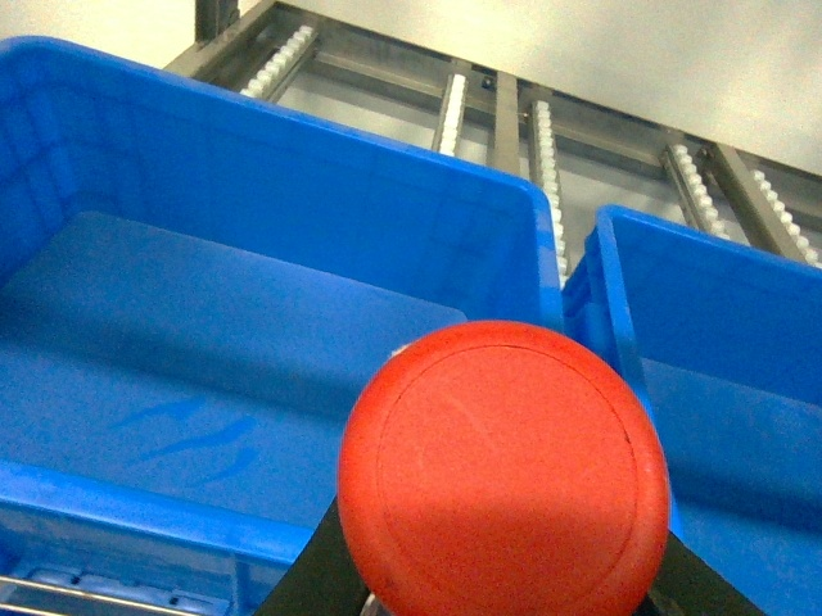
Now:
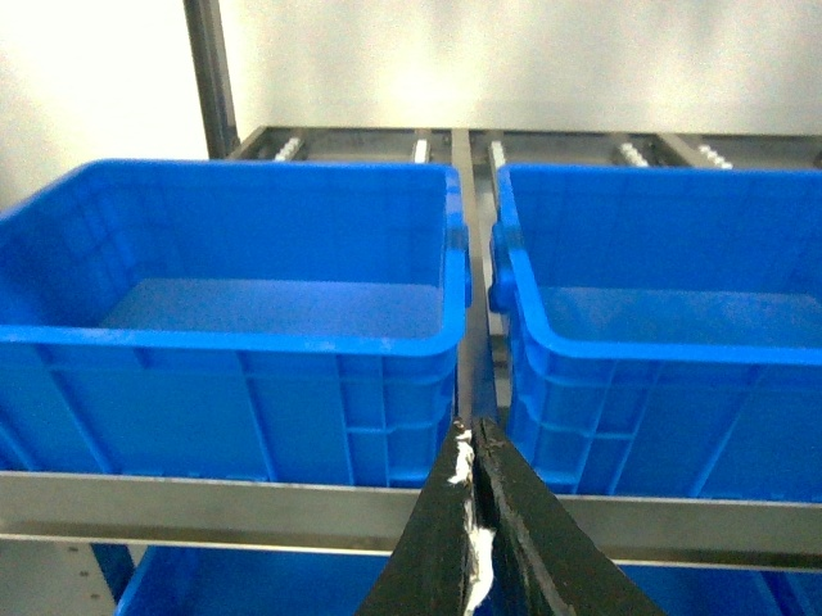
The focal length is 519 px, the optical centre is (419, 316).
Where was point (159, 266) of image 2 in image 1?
[111, 200]
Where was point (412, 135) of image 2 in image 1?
[449, 64]
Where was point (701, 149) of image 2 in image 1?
[755, 175]
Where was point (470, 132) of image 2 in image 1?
[517, 82]
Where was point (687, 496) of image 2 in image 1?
out of view
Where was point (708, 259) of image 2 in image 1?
[776, 360]
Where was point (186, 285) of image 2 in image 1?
[145, 236]
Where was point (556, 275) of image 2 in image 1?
hidden
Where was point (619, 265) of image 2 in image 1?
[681, 342]
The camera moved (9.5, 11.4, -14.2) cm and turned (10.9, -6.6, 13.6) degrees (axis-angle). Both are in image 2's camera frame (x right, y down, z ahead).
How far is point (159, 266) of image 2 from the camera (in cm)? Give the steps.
In image 1: (111, 200)
Lens distortion: small
With the camera's turn undone = (111, 200) rotated by (-10.9, 6.6, -13.6) degrees = (184, 367)
Shift in y = 367 - 266 = 101 px
Pixels from centre = 367 - 316 = 51 px
Depth = (focal length * move down - pixels from centre * move ahead) / shift = (519 * 11.4 - 51 * (-14.2)) / 101 = (5916.6 - (-724.2)) / 101 = 6640.8 / 101 = 65.8 cm
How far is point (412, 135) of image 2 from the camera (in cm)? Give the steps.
In image 1: (449, 64)
Lens distortion: small
With the camera's turn undone = (449, 64) rotated by (-10.9, 6.6, -13.6) degrees = (460, 168)
Shift in x = 460 - 412 = 48 px
Pixels from centre = 460 - 419 = 41 px
Depth = (focal length * move right - pixels from centre * move ahead) / shift = (519 * 9.5 - 41 * (-14.2)) / 48 = (4930.5 - (-582.2)) / 48 = 5512.7 / 48 = 114.8 cm
